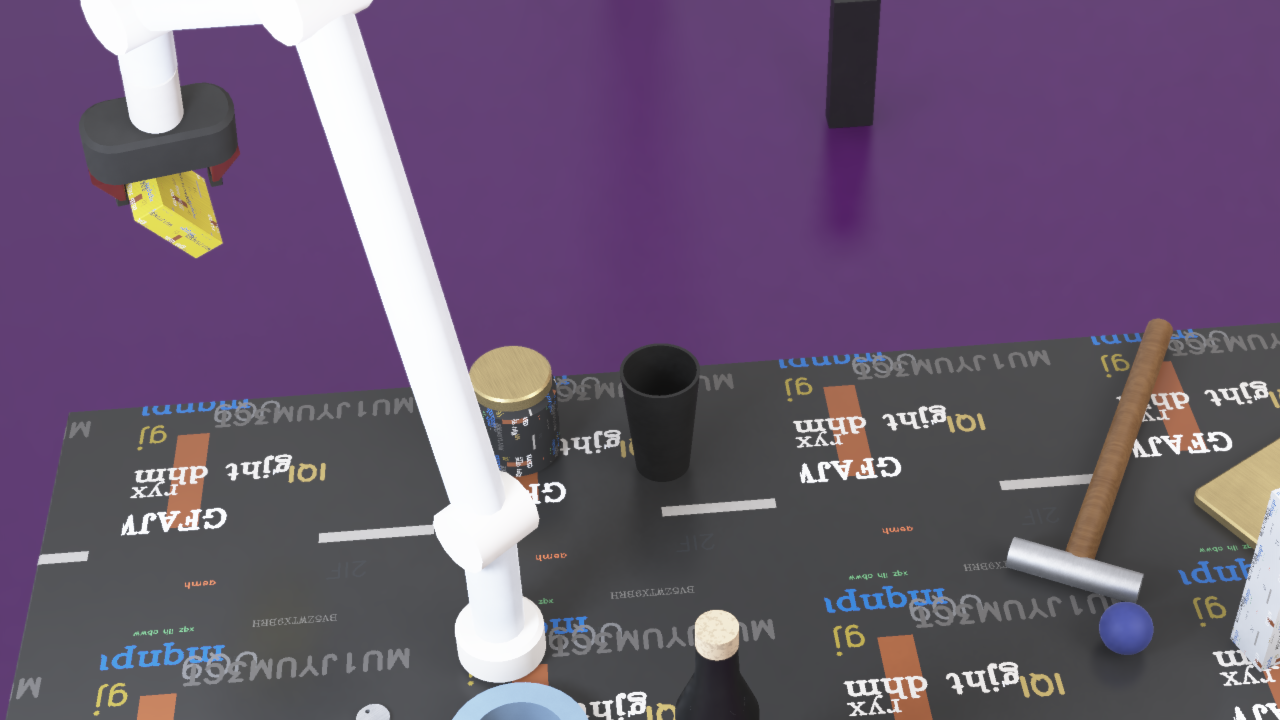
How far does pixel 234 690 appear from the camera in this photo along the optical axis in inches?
61.21

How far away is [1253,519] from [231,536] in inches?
34.97

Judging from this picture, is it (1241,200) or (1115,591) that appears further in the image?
(1241,200)

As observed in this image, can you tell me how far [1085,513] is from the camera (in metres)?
1.638

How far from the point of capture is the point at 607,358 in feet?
9.685

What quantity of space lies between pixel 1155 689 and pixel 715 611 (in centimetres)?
43.6

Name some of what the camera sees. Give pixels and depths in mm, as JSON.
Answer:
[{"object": "jar", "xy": [518, 408], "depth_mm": 1663}, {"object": "ball", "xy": [1126, 628], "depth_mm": 1527}]

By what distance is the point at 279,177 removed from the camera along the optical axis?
3320mm

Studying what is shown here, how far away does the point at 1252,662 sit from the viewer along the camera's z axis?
1.543m

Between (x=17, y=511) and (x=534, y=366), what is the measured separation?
1349 millimetres

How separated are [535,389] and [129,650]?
40.5 cm

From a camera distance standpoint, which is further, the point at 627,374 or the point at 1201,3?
the point at 1201,3

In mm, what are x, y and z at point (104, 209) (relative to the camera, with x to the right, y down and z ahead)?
(-917, -258, 3268)

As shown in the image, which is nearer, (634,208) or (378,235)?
(378,235)

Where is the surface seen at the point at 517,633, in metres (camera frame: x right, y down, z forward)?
(-0.099, 0.221, 1.540)

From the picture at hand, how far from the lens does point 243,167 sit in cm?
334.5

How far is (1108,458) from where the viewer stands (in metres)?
1.683

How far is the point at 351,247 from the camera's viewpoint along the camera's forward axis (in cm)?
317.2
